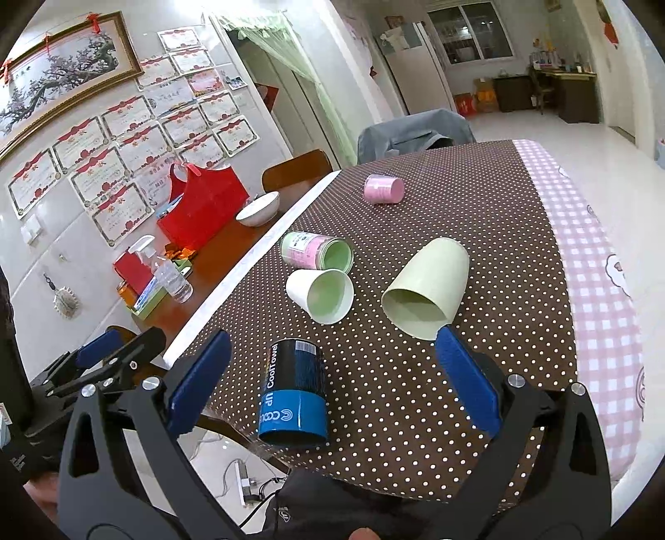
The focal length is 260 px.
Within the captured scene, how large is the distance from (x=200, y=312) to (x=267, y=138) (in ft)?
4.584

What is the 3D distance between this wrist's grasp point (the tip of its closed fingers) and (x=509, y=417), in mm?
94

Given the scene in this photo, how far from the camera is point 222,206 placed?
3.464ft

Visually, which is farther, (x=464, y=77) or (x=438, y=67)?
(x=464, y=77)

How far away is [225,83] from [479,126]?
3.383 metres

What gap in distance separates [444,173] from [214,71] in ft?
5.012

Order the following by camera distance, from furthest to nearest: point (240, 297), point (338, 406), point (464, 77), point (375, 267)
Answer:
point (464, 77) → point (240, 297) → point (375, 267) → point (338, 406)

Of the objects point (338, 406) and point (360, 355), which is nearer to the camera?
point (338, 406)

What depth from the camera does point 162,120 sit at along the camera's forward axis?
94.5cm

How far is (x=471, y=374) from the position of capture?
0.077 metres

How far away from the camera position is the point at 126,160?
0.815 m

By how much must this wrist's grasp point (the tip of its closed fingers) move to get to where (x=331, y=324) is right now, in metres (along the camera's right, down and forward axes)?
(-0.004, 0.056, 0.213)

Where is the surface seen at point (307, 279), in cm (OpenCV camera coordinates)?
(-3.3, 2.9, 32.8)

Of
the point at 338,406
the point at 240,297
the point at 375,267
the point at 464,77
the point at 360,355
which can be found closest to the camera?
the point at 338,406

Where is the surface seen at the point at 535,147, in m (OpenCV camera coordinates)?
(0.530, -0.287, 0.470)

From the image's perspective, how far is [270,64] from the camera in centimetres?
195.4

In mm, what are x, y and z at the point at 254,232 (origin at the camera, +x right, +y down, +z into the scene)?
(-251, -77, 786)

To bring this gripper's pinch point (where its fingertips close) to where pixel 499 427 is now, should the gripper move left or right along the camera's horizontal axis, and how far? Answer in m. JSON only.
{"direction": "right", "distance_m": 0.049}

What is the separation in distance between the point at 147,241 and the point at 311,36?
8.007ft

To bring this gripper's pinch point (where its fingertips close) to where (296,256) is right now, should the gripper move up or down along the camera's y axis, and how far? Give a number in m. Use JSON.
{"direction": "up", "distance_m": 0.038}

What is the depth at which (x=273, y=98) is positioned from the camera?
2153mm

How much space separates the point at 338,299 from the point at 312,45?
2586 mm

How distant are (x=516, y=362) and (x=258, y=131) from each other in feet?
5.706

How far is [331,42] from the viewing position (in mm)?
1794

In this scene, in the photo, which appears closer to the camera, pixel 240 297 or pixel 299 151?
pixel 240 297

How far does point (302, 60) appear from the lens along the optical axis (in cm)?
186.0

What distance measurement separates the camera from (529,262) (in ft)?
0.855
